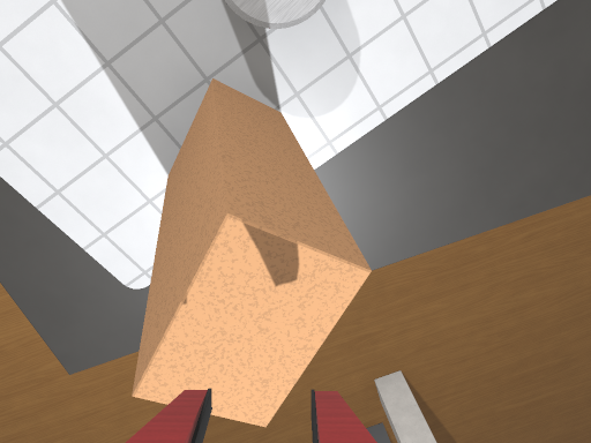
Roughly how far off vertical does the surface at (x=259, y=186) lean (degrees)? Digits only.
0
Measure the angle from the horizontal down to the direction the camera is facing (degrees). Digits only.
61
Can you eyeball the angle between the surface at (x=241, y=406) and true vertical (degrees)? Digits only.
90
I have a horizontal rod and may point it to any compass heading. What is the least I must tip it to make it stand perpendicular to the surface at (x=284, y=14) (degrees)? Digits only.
90
